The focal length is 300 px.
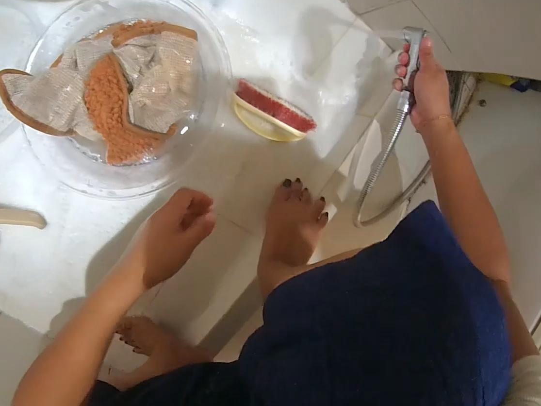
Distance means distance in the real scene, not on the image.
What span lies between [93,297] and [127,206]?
27.5cm

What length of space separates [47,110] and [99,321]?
11.55 inches

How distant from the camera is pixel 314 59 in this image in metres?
0.48

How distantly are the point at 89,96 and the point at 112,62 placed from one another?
0.06m

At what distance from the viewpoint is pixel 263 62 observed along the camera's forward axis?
461mm

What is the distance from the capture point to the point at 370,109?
1.750 ft

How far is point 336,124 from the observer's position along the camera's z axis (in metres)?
0.52

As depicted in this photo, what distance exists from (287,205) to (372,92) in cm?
28.0

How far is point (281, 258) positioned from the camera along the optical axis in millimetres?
474

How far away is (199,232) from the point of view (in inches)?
11.47

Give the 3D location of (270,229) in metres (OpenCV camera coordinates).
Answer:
(0.001, 0.043, 0.480)

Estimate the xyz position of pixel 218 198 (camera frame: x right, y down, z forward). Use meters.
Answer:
(-0.087, -0.008, 0.499)

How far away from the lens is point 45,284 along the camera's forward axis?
45.8 cm

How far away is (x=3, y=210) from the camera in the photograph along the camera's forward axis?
36.4cm

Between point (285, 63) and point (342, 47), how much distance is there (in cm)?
11.8

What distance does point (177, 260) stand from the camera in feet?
0.90

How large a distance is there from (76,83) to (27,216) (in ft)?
0.86

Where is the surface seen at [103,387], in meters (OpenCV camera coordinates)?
(-0.226, 0.254, 0.308)
